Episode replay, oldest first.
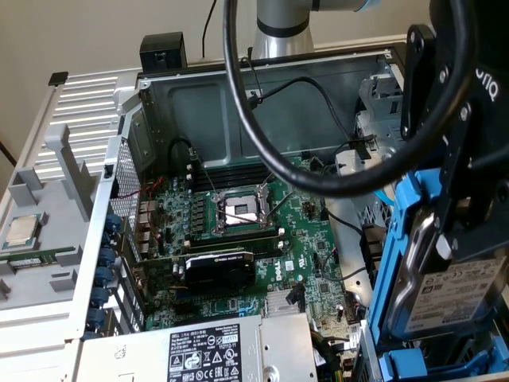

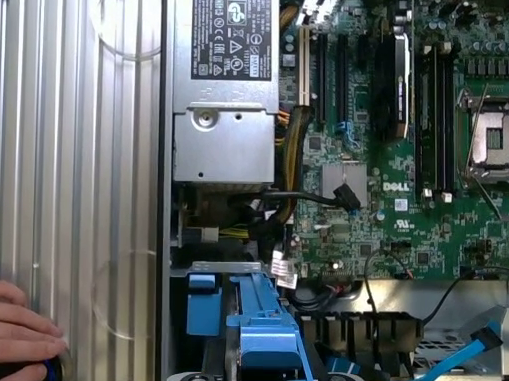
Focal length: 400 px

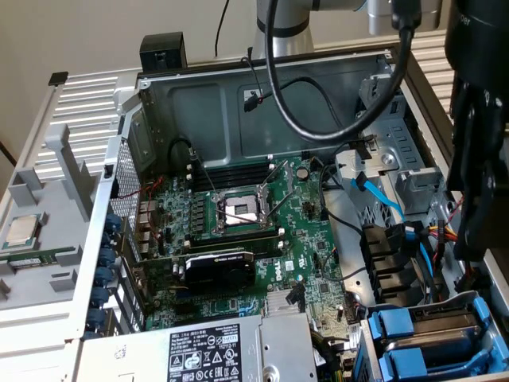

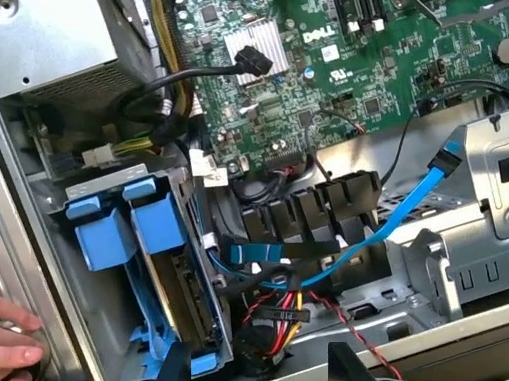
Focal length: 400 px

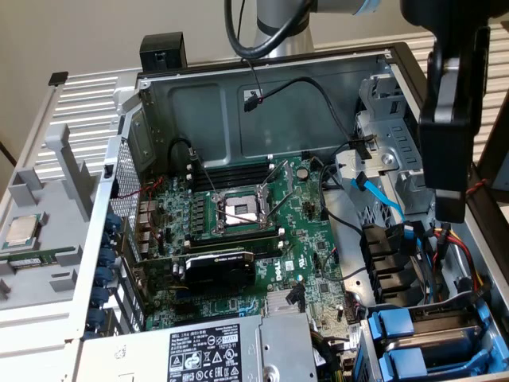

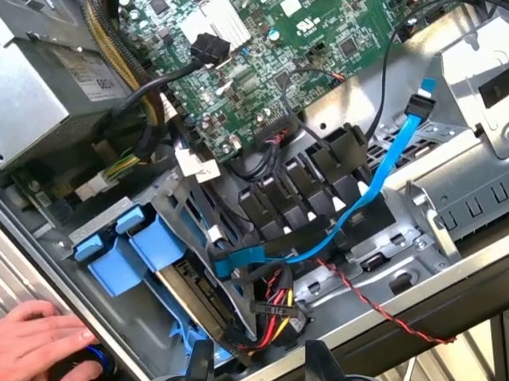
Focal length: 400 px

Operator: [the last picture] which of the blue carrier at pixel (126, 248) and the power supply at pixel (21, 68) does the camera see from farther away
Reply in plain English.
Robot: Of the pair the blue carrier at pixel (126, 248) and the power supply at pixel (21, 68), the one farther out is the blue carrier.
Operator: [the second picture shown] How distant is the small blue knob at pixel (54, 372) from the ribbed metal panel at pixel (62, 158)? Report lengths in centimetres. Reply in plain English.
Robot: Measured point to point, the ribbed metal panel at pixel (62, 158) and the small blue knob at pixel (54, 372) are 21.7 cm apart.
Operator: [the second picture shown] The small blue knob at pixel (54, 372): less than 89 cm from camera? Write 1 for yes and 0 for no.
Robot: 1
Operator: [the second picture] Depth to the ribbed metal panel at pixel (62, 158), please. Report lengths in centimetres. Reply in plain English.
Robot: Along the camera's viewing axis, the ribbed metal panel at pixel (62, 158) is 40.8 cm out.
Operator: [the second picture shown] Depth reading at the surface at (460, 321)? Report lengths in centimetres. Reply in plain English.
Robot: The estimated depth of the surface at (460, 321) from the camera is 42.0 cm.
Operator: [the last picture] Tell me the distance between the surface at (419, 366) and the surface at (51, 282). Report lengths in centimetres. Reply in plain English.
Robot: The distance separating the surface at (419, 366) and the surface at (51, 282) is roughly 40.9 cm.
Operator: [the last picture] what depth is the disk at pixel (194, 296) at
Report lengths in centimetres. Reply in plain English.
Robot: From the lens, the disk at pixel (194, 296) is about 24.2 cm away.
